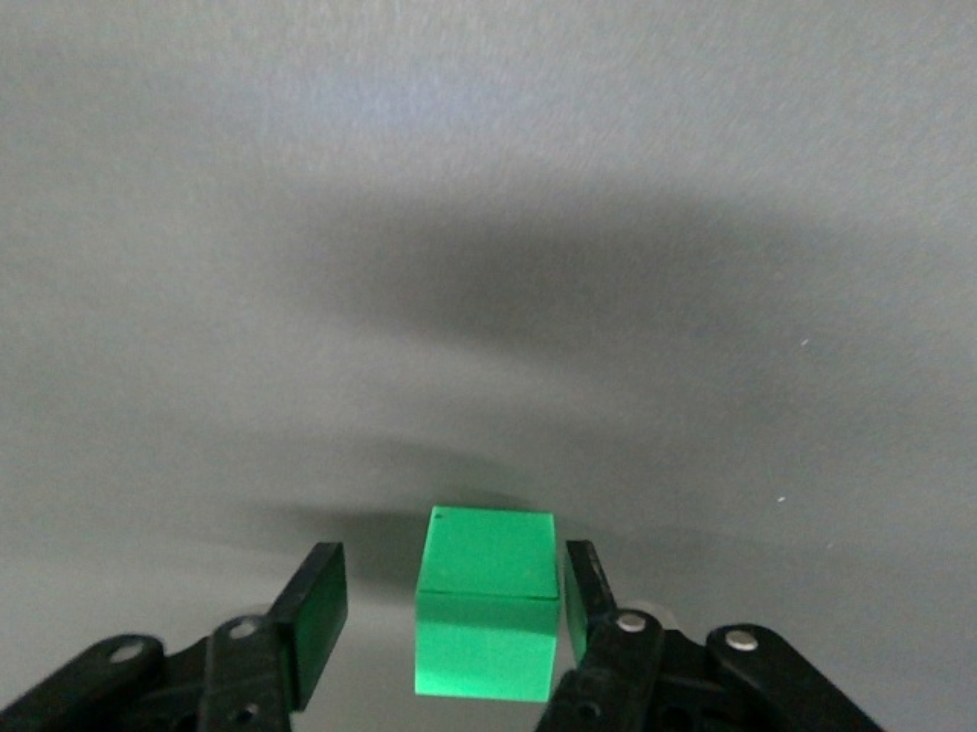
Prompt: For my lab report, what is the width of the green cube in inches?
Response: 1.3

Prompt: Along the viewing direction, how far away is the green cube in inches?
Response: 5.3

